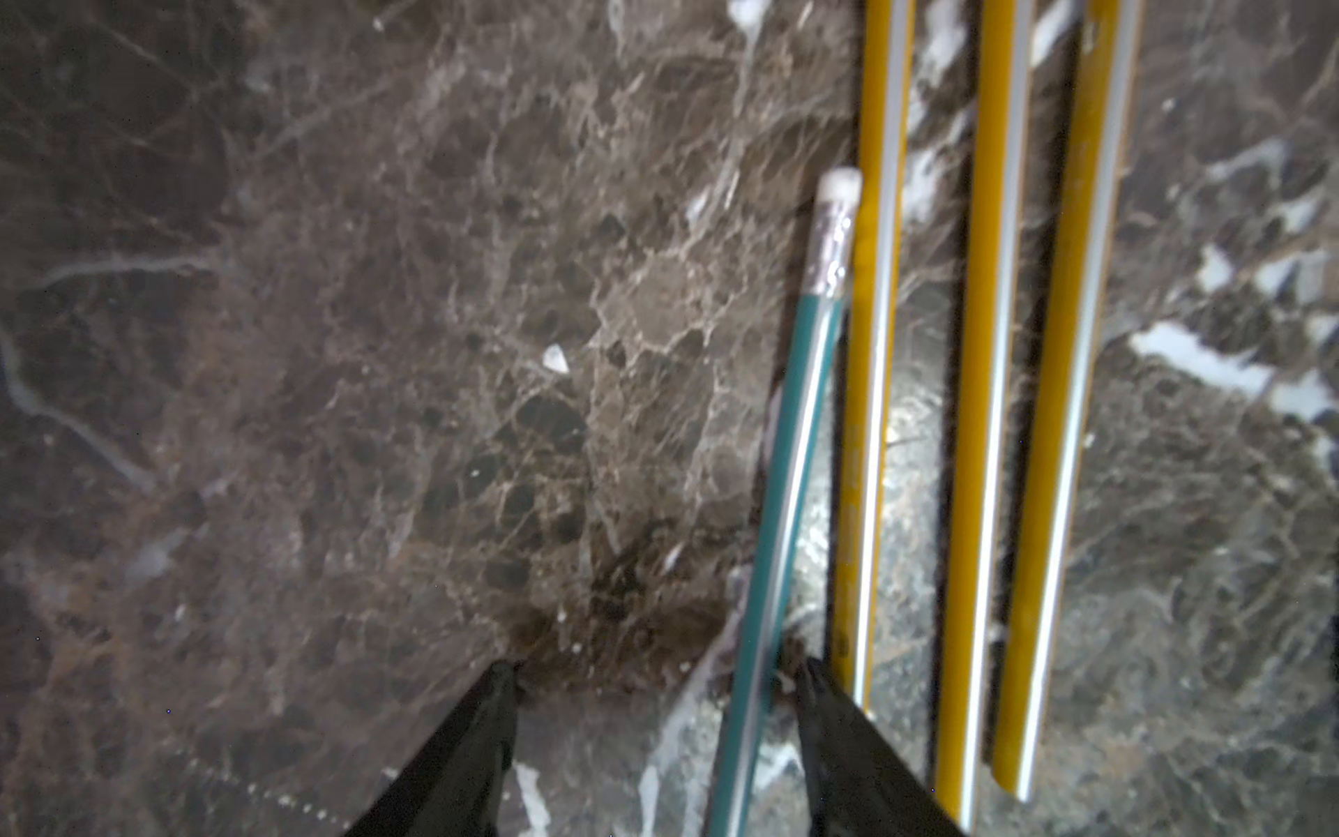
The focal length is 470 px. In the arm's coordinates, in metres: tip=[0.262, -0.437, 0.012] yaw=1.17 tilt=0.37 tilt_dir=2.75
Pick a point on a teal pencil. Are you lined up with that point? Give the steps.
Teal pencil: pixel (786, 465)
Going straight down, the gripper lands at: (654, 674)
Error right in the image ≈ 0.025 m
Error up in the image ≈ 0.042 m
Image right, in the arm's axes = (cos(yaw), sin(yaw)) = (cos(1.17), sin(1.17)) = (0.390, 0.921)
Image up, in the arm's axes = (-sin(yaw), cos(yaw)) = (-0.921, 0.390)
Move = error right * image right + error up * image up = 0.025 * (0.390, 0.921) + 0.042 * (-0.921, 0.390) = (-0.029, 0.039) m
Target = tip + move = (0.262, -0.437) + (-0.029, 0.039) = (0.233, -0.398) m
Distance to move = sqrt((-0.029)^2 + 0.039^2) = 0.049 m
Lined up (within 0.02 m)? 0.049 >= 0.02, so no
